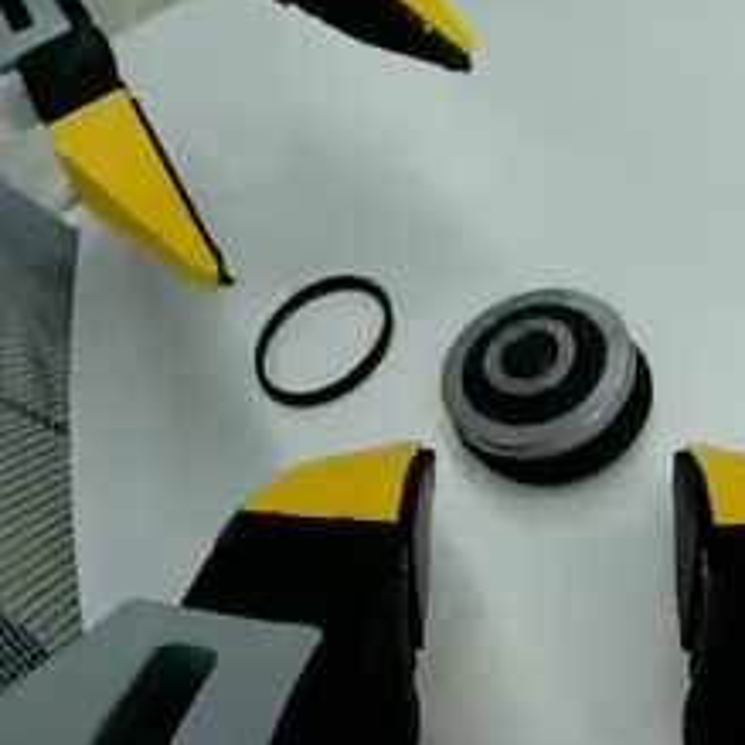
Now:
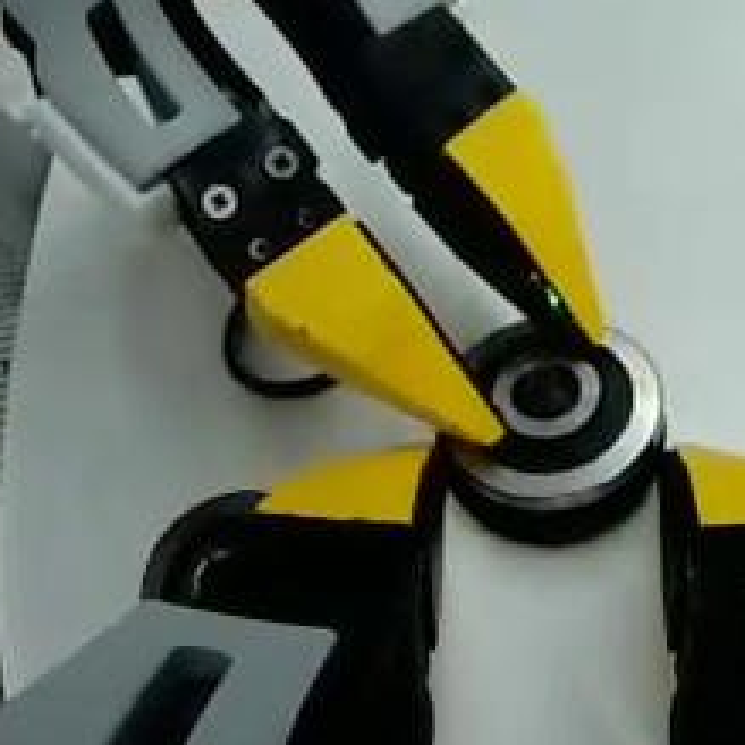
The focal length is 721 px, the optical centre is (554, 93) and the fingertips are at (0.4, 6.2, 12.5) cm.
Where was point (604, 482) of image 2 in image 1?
[590, 427]
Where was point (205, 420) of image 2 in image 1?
[250, 440]
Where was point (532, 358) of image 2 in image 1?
[516, 328]
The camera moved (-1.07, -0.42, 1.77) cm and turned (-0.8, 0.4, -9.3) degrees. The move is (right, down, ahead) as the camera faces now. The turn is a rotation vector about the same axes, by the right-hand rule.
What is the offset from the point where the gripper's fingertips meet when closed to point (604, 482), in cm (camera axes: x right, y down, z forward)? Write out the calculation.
Match in image 1: (590, 427)
Lens distortion: too large to triangulate
Depth ≈ 11.0 cm
Right of the camera ≈ 0.9 cm
Down from the camera ≈ 6.6 cm
Offset = (right, down, depth) − fingertips = (0.9, 6.6, 11.0) − (0.4, 6.2, 12.5) = (0.5, 0.4, -1.5) cm
Would closing now pinch that exact spot? yes
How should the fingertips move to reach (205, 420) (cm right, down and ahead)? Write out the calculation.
Match in image 1: (250, 440)
Lens distortion: too large to triangulate
Depth ≈ 14.4 cm
Right of the camera ≈ -8.3 cm
Down from the camera ≈ 7.8 cm
Offset = (right, down, depth) − fingertips = (-8.3, 7.8, 14.4) − (0.4, 6.2, 12.5) = (-8.7, 1.6, 1.9) cm
Would closing now pinch that exact spot? no
